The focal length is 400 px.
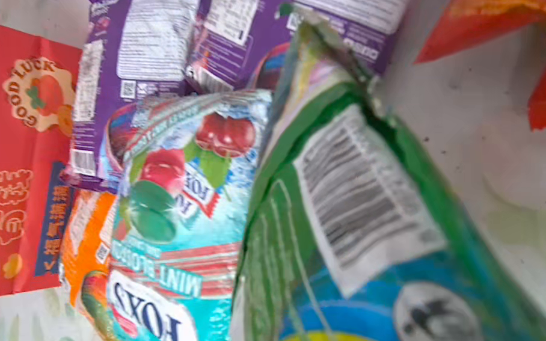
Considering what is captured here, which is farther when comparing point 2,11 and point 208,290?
point 2,11

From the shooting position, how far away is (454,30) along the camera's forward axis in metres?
0.157

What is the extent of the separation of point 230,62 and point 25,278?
0.864 ft

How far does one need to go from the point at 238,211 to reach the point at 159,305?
7.3 cm

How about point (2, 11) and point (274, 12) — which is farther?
point (2, 11)

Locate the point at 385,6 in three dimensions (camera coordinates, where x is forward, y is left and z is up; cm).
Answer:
(18.5, -5.0, 6.8)

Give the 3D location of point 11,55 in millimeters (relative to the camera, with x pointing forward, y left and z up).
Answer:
(309, 204, 83)

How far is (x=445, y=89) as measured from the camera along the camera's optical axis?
19.2 centimetres

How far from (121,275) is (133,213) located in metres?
0.040

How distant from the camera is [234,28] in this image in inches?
9.24

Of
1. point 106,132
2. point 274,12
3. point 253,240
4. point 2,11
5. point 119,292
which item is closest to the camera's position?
point 253,240

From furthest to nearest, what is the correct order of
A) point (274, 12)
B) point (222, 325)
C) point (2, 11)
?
point (2, 11) → point (274, 12) → point (222, 325)

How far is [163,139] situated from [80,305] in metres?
0.164

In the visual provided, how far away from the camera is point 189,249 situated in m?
0.210

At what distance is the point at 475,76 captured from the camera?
0.185 m

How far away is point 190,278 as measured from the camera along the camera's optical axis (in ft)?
0.679

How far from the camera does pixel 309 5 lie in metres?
0.202

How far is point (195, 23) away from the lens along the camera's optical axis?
0.283 m

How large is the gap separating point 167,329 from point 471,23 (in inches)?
7.68

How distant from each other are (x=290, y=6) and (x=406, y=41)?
6.0 cm

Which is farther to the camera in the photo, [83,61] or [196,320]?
[83,61]

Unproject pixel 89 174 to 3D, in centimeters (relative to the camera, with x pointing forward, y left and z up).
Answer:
(30.9, 14.3, -0.3)

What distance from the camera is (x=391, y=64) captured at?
209 millimetres
